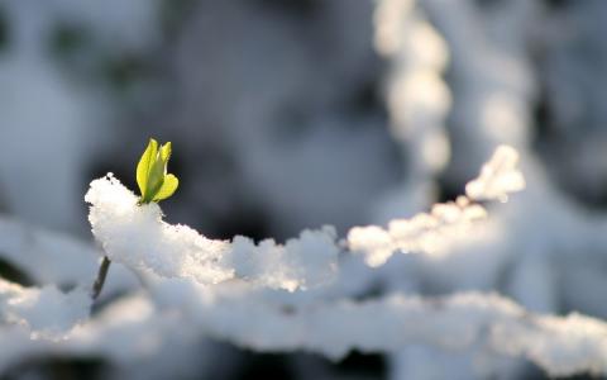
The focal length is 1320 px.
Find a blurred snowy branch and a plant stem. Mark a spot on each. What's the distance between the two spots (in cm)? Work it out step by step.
Blurred snowy branch: at (441, 214), depth ≈ 40.7 cm
Plant stem: at (100, 278), depth ≈ 41.6 cm
Gap across the image ≈ 10.8 cm
Depth gap = 41.6 − 40.7 = 0.9 cm
Straight-line distance = √(gap across the image² + depth gap²) = √(10.8² + 0.9²) = 10.8 cm
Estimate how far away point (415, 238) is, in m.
0.412
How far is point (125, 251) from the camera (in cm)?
38.3
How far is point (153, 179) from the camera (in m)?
0.403
